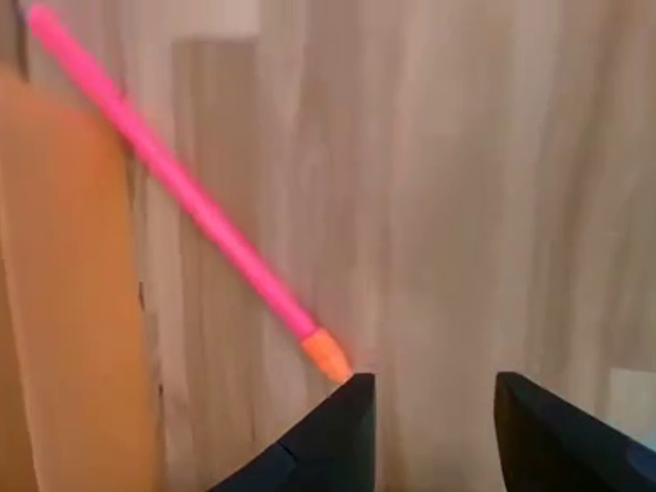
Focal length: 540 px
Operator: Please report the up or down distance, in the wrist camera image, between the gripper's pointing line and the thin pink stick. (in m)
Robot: 0.068 meters up.
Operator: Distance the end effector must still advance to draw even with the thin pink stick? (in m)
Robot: That'd be 0.117 meters.
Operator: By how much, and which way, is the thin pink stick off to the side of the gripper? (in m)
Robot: Estimate: 0.124 meters to the left.
